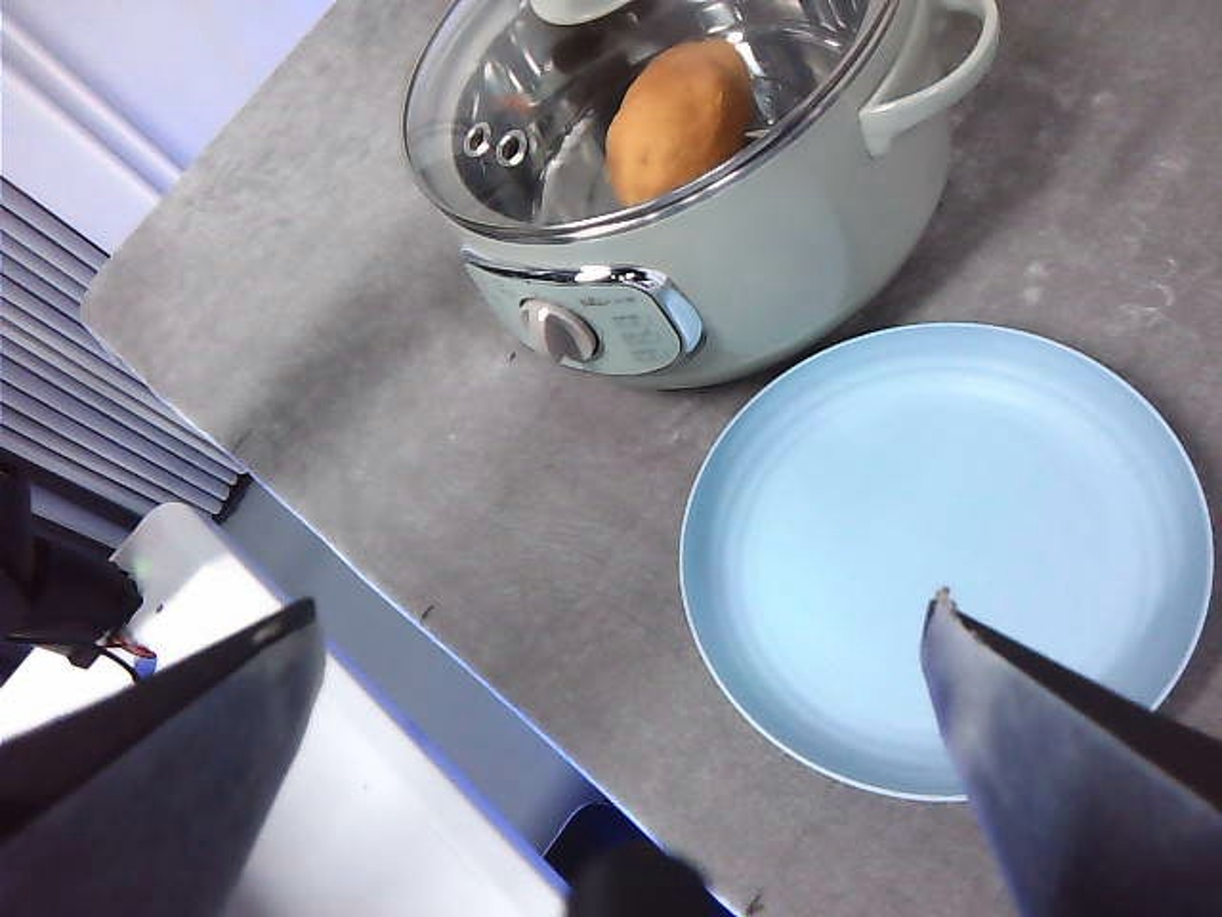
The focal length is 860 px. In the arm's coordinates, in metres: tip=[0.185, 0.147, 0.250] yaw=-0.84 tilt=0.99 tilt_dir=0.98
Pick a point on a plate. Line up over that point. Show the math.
Plate: pixel (955, 554)
Spot straight below the gripper: (851, 854)
Offset right in the picture ≈ 0.059 m
Offset up in the picture ≈ 0.108 m
Picture right, in the arm's axes = (cos(yaw), sin(yaw)) = (cos(-0.84), sin(-0.84)) = (0.667, -0.745)
Picture up, in the arm's axes = (-sin(yaw), cos(yaw)) = (0.745, 0.667)
Move = offset right × picture right + offset up × picture up = 0.059 × (0.667, -0.745) + 0.108 × (0.745, 0.667) = (0.120, 0.028) m
Target = tip + move = (0.185, 0.147) + (0.120, 0.028) = (0.305, 0.175) m
Distance to move = √(0.120² + 0.028²) = 0.123 m
Already lined up (within 0.02 m)? 0.123 ≥ 0.02, so no
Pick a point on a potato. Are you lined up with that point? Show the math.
Potato: pixel (678, 119)
Spot straight below the gripper: (851, 854)
Offset right in the picture ≈ -0.021 m
Offset up in the picture ≈ 0.297 m
Picture right, in the arm's axes = (cos(yaw), sin(yaw)) = (cos(-0.84), sin(-0.84)) = (0.667, -0.745)
Picture up, in the arm's axes = (-sin(yaw), cos(yaw)) = (0.745, 0.667)
Move = offset right × picture right + offset up × picture up = -0.021 × (0.667, -0.745) + 0.297 × (0.745, 0.667) = (0.207, 0.214) m
Target = tip + move = (0.185, 0.147) + (0.207, 0.214) = (0.392, 0.361) m
Distance to move = √(0.207² + 0.214²) = 0.298 m
Lined up (within 0.02 m)? 0.298 ≥ 0.02, so no
